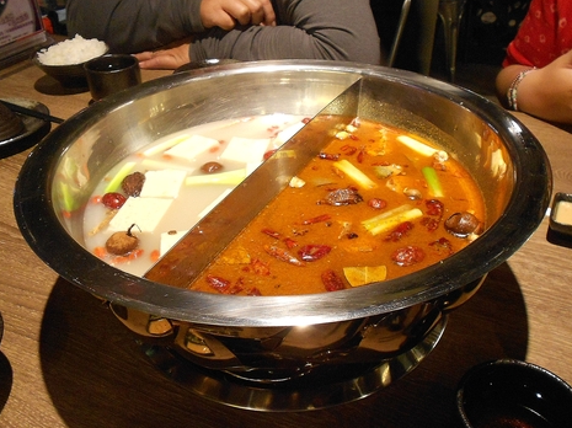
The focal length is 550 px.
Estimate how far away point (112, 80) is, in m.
0.829
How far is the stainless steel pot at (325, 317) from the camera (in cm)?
46.0
